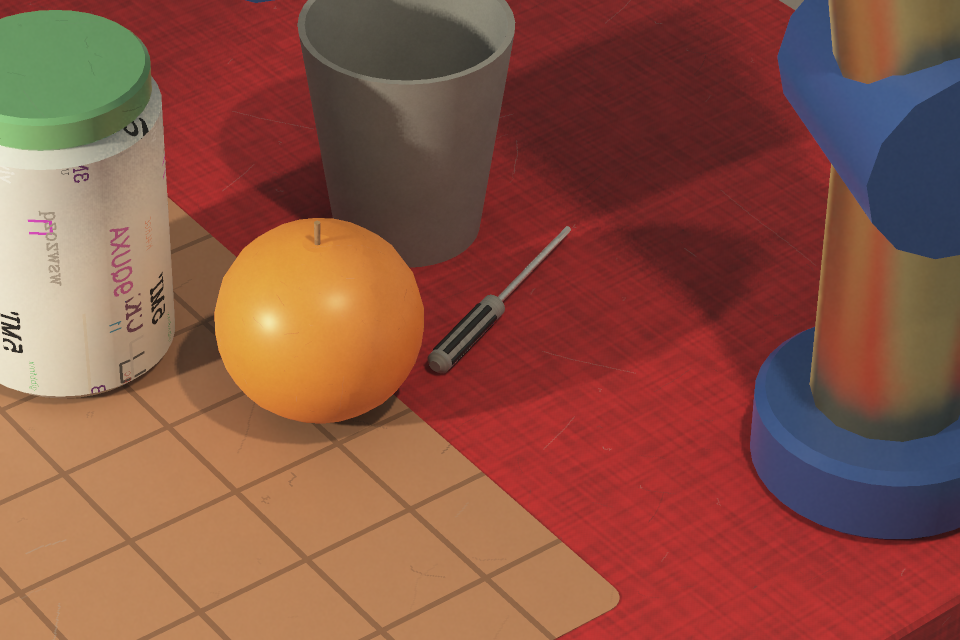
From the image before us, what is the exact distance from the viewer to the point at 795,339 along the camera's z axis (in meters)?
1.28

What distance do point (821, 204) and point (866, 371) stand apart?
21.0cm

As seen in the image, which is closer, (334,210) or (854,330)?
(854,330)

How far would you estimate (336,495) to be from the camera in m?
1.25

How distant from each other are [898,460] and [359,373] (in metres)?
0.21

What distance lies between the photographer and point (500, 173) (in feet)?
4.68

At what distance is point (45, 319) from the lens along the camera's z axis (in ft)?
4.15

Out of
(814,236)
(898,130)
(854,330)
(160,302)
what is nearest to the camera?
(898,130)

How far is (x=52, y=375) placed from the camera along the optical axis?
4.208 ft

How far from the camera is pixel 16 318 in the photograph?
1.27 m

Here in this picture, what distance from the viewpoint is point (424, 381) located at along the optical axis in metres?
1.31

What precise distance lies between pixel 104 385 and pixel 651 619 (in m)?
0.25

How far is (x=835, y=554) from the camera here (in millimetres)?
1230

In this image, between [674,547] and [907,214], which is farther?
[674,547]

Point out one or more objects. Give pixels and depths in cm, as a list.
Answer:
- cup (408, 130): 131.3 cm

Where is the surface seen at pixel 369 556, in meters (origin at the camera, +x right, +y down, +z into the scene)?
(-0.042, 0.091, 1.225)

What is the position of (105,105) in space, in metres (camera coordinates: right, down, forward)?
(-0.143, -0.082, 1.219)

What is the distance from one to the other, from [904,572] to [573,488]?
13.4 centimetres
